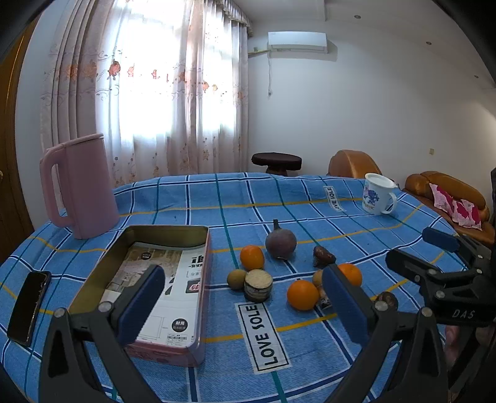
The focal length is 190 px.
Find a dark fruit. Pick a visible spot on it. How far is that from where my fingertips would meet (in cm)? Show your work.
Where the fingertips would meet: at (242, 261), depth: about 13.1 cm
Dark fruit: at (281, 241), depth: about 27.5 cm
Forward = object depth - fingertip depth = 27.5 - 13.1 = 14.4 cm
Right of the fingertips: about 5.8 cm
Down from the fingertips: about 0.9 cm
Total distance = sqrt(forward^2 + right^2 + down^2) = sqrt(14.4^2 + 5.8^2 + 0.9^2) = 15.6 cm
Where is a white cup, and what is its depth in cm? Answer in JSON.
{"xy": [378, 193], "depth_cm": 41.4}
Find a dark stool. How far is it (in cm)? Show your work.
Location: (278, 162)
Opposite edges: (251, 159), (301, 167)
Apparent span = sqrt((301 - 251)^2 + (167 - 159)^2) = 51 px
Real span: about 59.3 cm
Depth = focal length * real span / apparent span = 190 * 59.3 / 51 = 220.9 cm
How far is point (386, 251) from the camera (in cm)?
28.6
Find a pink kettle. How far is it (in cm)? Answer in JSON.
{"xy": [88, 197], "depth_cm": 29.7}
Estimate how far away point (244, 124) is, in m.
2.309
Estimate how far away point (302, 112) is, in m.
2.225
